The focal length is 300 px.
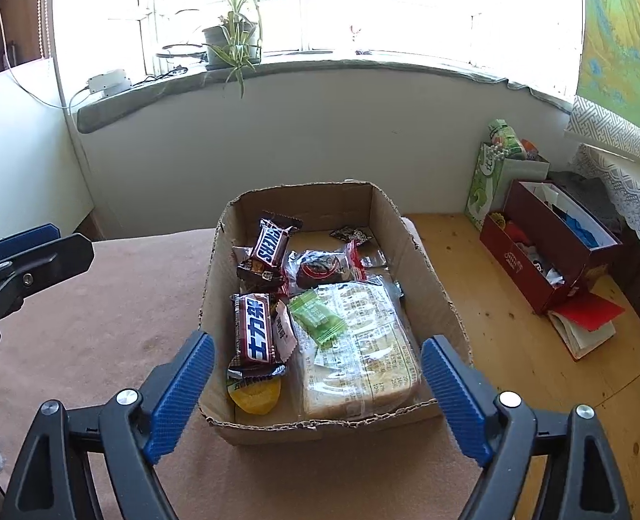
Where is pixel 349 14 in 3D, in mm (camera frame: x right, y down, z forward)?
(140, -1114, 1018)

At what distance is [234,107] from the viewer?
621 millimetres

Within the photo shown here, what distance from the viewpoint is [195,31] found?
1.009 m

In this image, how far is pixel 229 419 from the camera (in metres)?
0.180

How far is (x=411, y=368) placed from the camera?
7.08 inches

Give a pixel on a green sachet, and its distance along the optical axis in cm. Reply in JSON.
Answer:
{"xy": [316, 316], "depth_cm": 22.4}

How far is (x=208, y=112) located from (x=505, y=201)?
80.2cm

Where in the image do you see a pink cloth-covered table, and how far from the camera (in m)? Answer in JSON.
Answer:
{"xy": [119, 300], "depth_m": 0.291}

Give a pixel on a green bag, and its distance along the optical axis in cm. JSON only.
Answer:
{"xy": [489, 177], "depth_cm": 70.0}

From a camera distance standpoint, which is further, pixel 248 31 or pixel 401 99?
pixel 401 99

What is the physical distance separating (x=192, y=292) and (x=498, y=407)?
0.984 ft

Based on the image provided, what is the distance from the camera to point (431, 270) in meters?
0.224

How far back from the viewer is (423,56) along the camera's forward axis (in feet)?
3.779

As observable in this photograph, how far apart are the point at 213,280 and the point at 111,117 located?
70.3cm

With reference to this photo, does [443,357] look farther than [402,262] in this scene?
No

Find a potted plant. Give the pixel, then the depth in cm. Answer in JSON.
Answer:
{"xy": [231, 37], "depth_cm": 43.2}

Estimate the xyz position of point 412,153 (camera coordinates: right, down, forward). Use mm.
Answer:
(245, -282, 734)

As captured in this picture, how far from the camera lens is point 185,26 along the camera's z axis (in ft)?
3.234

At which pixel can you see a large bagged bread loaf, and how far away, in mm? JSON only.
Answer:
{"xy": [362, 353], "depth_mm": 190}

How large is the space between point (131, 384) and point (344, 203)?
29.8 centimetres

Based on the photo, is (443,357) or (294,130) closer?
(443,357)

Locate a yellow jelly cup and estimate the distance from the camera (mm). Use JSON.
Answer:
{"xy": [255, 396], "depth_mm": 189}

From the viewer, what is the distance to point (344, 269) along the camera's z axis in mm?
272
